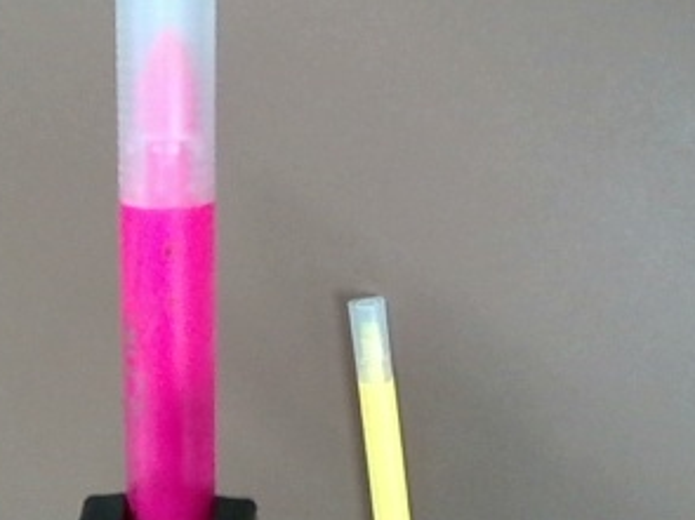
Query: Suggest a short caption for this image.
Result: A pink pen and a yellow pen against a plain grey-brown surface.
Query: For this image, determine the depth of pixel (10, 3). (in inches) No need to be exact. Number only.
Result: 14
Query: Camera distance of pixel (448, 401)? (in inches) No need to be exact. Number only.
Result: 16
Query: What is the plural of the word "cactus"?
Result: Cacti or cactuses
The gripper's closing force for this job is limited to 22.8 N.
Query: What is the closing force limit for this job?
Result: The closing force limit is 22.8 N.
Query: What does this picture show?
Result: It shows a bright pink pen and a yellow pen, both with clear caps, over a plain grey-brown background, with black gripper tips at the bottom edge.
Query: Please compare the yellow pen @ (380, 445) and the magenta pen @ (168, 363) and say which is nearer to the camera.
Result: magenta pen
Query: The magenta pen @ (168, 363) is how far from pixel (437, 236)? (in inches) No need to be exact. Number only.
Result: 10
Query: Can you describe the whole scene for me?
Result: Two capped pens or markers, one bright pink and one yellow, are seen against a plain grey-brown surface. The pink one is on the left and looks much closer to the camera, with dark gripper tips at its lower end. The yellow one is further right and runs off the bottom of the view.
